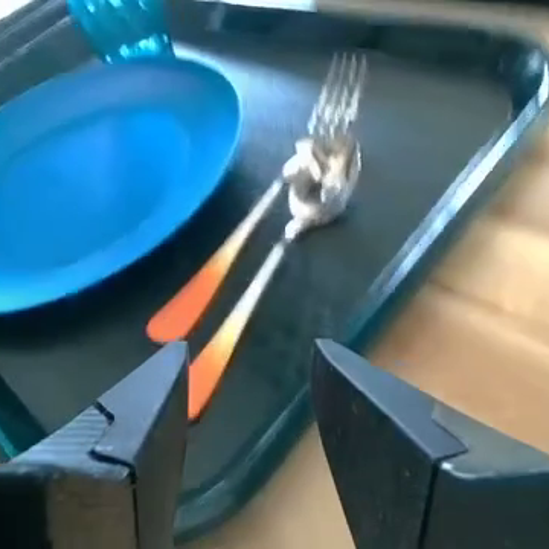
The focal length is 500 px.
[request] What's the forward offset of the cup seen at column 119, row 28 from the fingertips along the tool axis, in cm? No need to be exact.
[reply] Roughly 36 centimeters ahead of the tips.
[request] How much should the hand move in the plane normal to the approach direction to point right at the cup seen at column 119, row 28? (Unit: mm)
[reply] It's 84 millimeters left and 105 millimeters up.
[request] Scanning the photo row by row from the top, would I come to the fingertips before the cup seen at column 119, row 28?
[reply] No.
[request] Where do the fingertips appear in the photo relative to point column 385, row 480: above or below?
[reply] In the photo, the fingertips are above point column 385, row 480.
